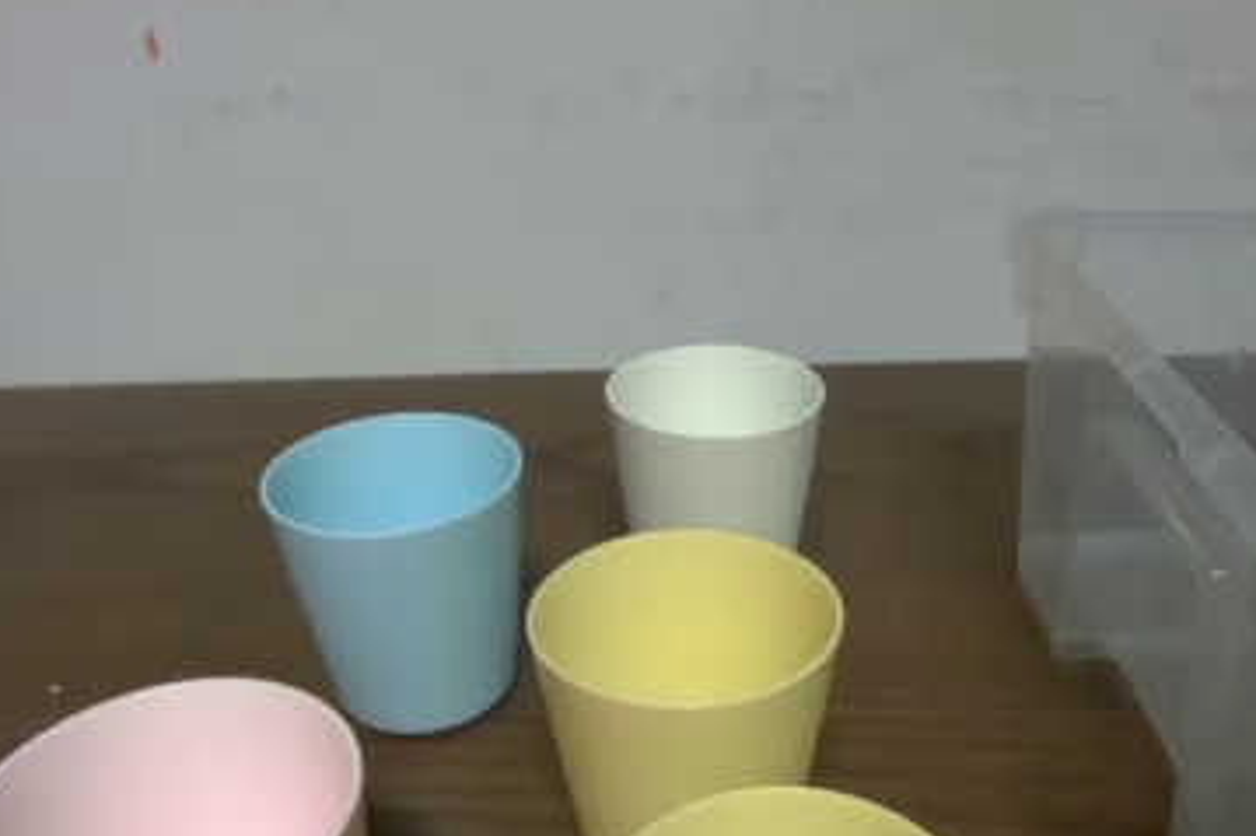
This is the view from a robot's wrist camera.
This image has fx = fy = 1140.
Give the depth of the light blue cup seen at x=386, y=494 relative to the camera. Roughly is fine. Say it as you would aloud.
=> Fourteen inches
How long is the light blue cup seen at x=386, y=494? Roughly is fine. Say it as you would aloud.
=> Four inches
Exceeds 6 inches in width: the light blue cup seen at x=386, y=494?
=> Nope
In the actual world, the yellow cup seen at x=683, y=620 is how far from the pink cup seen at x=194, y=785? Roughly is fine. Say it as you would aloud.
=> Five inches
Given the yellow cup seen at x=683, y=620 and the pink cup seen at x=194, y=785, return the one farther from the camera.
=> The yellow cup
